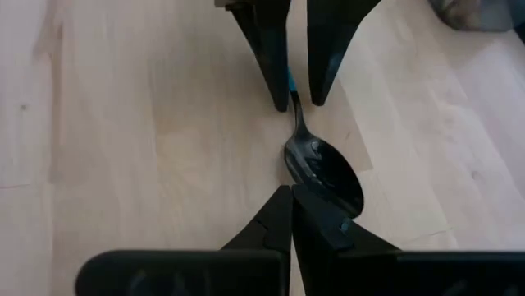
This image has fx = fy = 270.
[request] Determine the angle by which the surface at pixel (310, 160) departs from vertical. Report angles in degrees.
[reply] approx. 78 deg
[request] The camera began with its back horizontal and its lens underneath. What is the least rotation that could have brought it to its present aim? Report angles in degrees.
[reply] approx. 29 deg
